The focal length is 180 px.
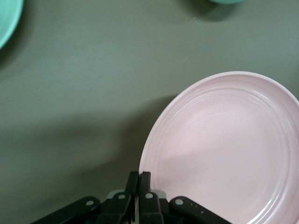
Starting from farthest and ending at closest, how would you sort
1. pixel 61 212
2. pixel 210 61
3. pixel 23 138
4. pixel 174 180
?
pixel 210 61 > pixel 23 138 > pixel 174 180 > pixel 61 212

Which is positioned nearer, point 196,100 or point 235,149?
point 196,100

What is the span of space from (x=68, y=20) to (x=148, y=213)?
0.712 ft

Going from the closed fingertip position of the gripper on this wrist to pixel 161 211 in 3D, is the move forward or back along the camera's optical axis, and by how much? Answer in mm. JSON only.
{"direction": "back", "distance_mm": 57}

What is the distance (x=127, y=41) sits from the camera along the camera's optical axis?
0.233 m

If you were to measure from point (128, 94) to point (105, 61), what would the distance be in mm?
51

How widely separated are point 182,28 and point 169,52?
0.041 metres

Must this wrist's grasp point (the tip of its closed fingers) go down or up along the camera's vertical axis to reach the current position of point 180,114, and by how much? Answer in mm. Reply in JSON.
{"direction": "up", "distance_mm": 62}

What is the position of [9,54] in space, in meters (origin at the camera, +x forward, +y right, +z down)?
(0.191, -0.150, -0.063)

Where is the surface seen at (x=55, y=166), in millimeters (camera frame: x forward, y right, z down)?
(215, -114, 62)

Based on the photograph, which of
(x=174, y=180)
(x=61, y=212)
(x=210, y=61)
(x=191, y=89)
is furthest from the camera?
(x=210, y=61)

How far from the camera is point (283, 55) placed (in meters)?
0.332

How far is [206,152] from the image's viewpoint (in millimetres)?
176

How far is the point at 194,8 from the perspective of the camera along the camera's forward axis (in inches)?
10.29

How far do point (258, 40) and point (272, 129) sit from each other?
19.6 cm

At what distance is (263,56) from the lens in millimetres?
315

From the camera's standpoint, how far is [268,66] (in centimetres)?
32.2

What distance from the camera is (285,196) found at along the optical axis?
0.615ft

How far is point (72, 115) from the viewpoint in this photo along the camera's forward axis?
21.7cm

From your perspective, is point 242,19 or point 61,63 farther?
point 242,19

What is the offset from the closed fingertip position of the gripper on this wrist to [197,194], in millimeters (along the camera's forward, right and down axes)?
(16, 57, 19)

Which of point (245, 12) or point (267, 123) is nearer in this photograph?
point (267, 123)

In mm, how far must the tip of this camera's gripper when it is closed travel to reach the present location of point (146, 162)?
27

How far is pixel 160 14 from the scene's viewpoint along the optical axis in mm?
245

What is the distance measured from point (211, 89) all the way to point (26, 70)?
0.641ft

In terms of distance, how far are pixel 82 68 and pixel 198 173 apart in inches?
6.94

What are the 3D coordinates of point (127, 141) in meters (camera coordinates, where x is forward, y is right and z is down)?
(0.243, -0.031, 0.036)
